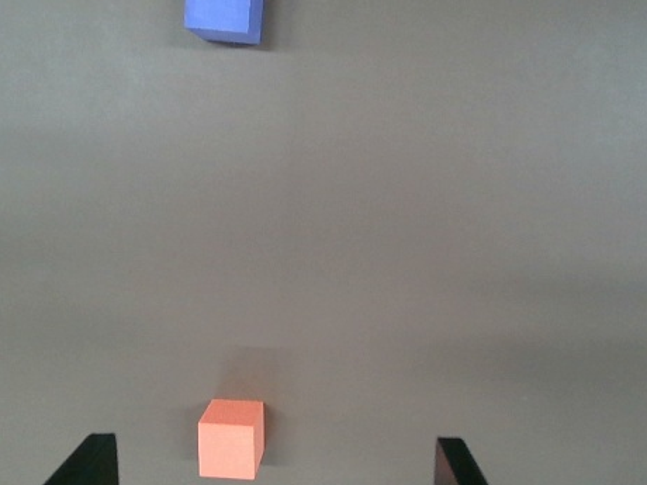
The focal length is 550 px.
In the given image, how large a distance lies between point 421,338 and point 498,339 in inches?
3.30

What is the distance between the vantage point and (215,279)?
1.968 feet

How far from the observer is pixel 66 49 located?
563 millimetres

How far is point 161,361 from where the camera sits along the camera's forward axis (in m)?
0.62

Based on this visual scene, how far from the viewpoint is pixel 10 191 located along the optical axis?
0.59 meters

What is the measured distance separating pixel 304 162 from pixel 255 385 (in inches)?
10.24

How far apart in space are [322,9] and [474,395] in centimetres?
44.2

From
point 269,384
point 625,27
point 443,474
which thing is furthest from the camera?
point 269,384

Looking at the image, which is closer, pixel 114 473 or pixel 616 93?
pixel 114 473

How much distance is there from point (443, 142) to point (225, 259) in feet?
0.86

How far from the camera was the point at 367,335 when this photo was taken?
23.69 inches

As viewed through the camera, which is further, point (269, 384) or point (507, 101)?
point (269, 384)

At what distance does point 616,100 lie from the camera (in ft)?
1.77

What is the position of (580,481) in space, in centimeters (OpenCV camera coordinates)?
(29.4, 27.5, 61.9)

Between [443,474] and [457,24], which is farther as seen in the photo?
[457,24]

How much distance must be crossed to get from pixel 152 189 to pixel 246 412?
267 millimetres

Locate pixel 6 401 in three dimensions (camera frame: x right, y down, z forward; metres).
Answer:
(-0.382, 0.192, 0.643)

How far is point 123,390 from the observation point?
632 mm

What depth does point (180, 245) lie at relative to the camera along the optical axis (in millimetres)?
595

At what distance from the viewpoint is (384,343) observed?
0.60m

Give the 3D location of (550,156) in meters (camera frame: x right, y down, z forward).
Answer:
(0.231, -0.087, 0.555)

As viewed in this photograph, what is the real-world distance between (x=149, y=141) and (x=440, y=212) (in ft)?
1.04

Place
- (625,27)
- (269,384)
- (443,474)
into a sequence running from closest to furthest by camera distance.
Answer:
(443,474) → (625,27) → (269,384)
